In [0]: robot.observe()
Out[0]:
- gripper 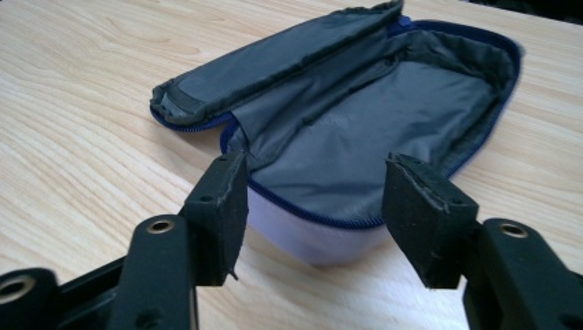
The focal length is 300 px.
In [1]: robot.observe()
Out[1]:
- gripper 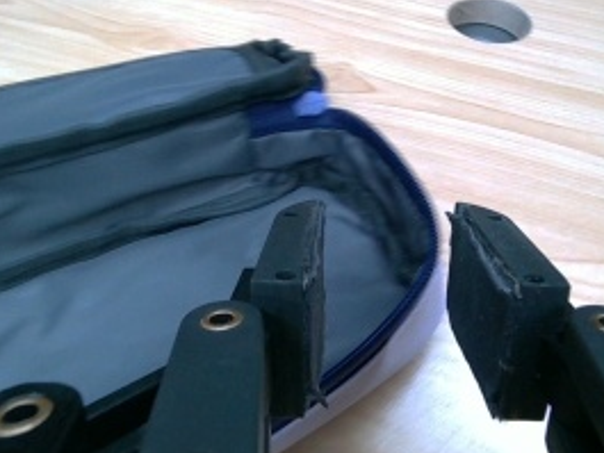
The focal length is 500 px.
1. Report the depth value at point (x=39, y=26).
~29.8 centimeters
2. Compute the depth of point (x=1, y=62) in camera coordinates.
~27.7 centimeters
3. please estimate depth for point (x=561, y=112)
~23.4 centimeters
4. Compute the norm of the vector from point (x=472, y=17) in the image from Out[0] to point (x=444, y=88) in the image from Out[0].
~15.0 centimeters
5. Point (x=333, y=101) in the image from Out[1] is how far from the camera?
~24.6 centimeters
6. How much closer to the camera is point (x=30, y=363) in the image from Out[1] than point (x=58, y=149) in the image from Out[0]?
5.4 centimeters
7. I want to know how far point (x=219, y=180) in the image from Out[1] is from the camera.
~20.8 centimeters
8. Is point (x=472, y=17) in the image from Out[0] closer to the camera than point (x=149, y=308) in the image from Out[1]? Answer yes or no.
no
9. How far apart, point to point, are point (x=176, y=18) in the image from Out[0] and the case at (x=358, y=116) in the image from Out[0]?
~24.9 centimeters
